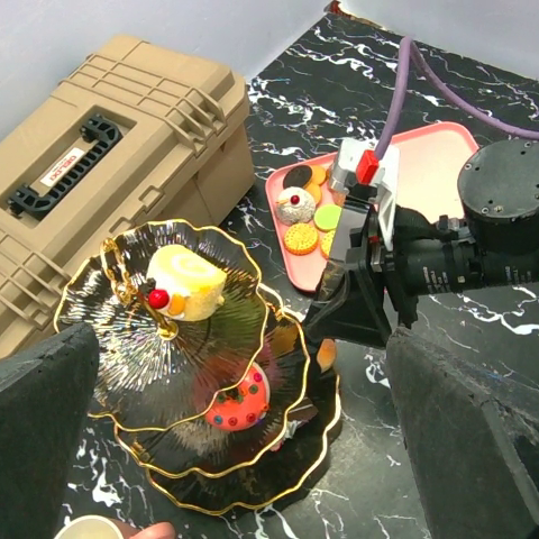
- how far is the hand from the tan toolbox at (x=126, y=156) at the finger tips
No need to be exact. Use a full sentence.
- The tan toolbox at (x=126, y=156) sits 43 cm from the gripper's fingertips.
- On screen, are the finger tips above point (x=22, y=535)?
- Yes.
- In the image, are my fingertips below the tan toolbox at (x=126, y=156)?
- Yes.
